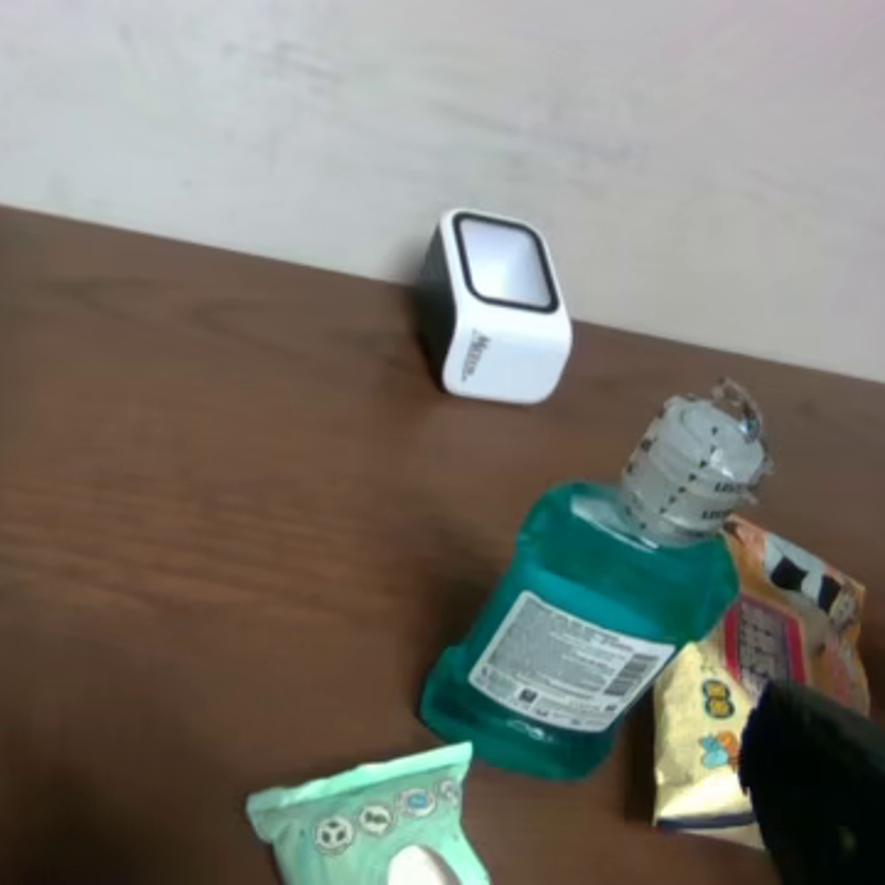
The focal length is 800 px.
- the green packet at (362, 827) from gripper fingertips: 19.1 centimeters
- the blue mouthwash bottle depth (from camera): 26.4 centimeters
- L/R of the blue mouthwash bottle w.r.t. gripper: right
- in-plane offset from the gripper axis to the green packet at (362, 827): right 0.3 centimeters / down 15.7 centimeters
